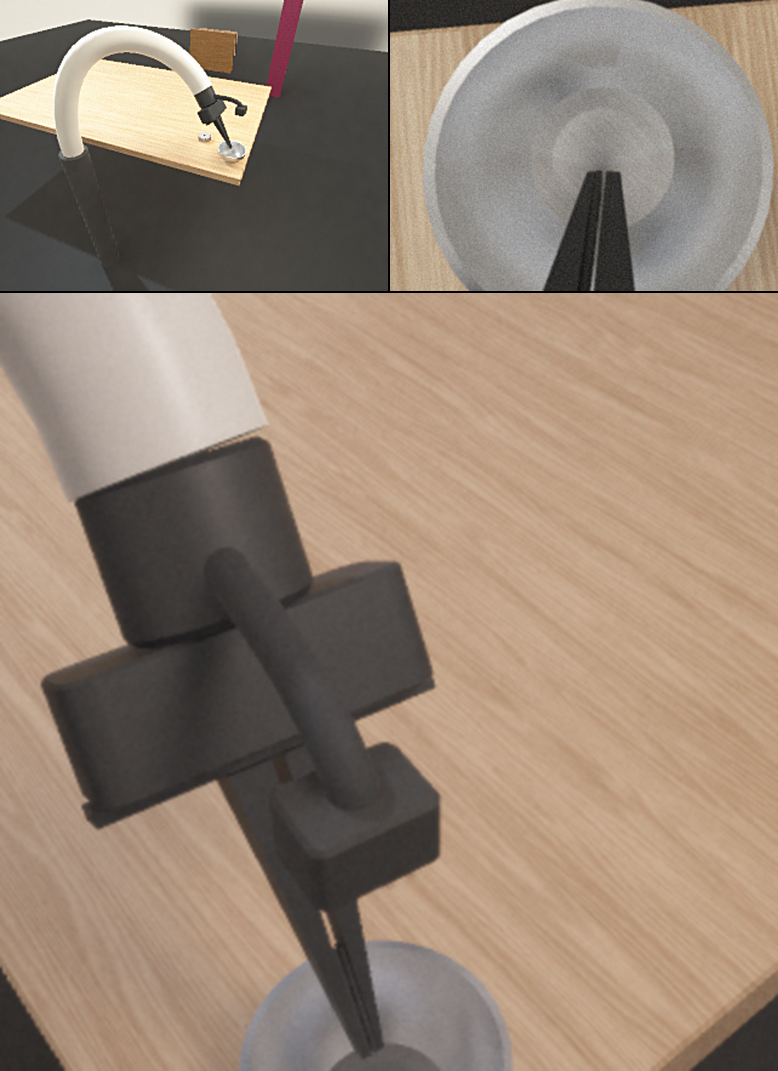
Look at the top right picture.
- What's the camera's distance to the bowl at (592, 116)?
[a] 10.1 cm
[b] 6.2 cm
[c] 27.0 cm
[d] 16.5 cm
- [d] 16.5 cm
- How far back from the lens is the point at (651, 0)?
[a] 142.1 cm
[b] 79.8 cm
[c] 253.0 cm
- [b] 79.8 cm
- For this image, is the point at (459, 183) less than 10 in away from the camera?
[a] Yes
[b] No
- [a] Yes
